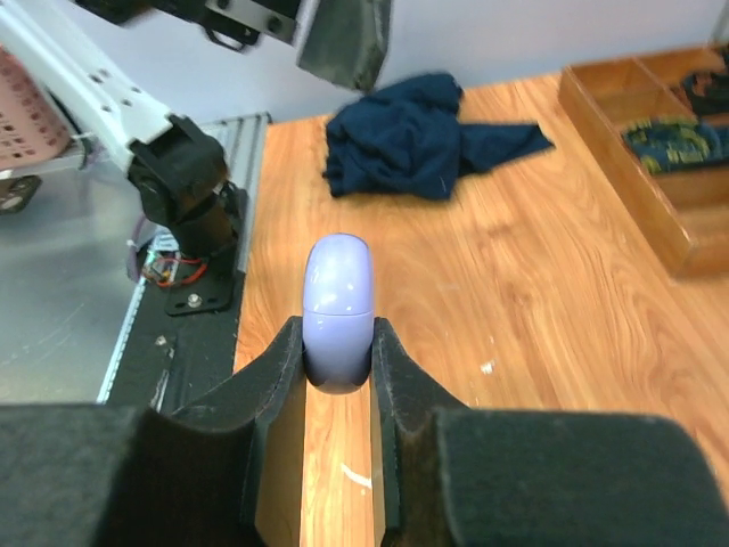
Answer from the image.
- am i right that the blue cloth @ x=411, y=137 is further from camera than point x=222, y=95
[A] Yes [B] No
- B
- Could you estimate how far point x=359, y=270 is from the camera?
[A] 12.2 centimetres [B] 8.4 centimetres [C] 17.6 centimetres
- A
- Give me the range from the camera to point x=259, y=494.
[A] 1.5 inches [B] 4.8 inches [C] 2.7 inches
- C
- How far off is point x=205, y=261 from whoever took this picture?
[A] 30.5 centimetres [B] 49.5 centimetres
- B
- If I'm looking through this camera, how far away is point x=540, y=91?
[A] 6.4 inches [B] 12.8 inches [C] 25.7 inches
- C
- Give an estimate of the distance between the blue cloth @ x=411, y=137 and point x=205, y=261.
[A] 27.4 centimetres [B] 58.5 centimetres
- A
